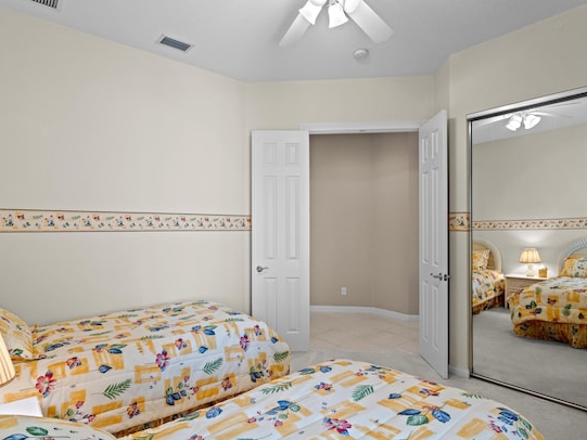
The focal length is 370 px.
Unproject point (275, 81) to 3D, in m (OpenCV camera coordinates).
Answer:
(-0.20, -1.46, 3.91)

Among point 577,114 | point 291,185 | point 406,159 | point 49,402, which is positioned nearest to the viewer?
point 49,402

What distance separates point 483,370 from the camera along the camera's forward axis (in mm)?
3165

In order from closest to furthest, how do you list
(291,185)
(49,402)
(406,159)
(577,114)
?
(49,402) < (577,114) < (291,185) < (406,159)

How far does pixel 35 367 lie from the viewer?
1798 mm

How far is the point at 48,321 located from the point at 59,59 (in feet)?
6.47

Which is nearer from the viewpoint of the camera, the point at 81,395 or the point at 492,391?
the point at 81,395

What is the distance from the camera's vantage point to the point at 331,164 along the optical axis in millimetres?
5600

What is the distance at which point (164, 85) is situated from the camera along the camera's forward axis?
3.34m

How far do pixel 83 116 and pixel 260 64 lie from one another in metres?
1.62

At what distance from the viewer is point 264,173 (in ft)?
12.7

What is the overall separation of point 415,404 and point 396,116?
3028mm

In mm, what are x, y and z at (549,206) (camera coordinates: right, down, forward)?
(1880, -100, 2795)

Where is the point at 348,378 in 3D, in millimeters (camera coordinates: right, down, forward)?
(246, 710, 1669)

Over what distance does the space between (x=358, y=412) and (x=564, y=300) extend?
2.22 metres

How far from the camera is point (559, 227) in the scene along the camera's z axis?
2743 mm

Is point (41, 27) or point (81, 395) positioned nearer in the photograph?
point (81, 395)

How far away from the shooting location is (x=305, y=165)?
12.6 ft

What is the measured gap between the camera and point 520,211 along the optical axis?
2953 mm

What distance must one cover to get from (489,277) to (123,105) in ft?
11.1

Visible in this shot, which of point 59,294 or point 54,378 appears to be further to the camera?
point 59,294

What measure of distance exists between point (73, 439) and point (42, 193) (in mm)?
2346

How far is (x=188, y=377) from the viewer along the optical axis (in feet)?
7.33
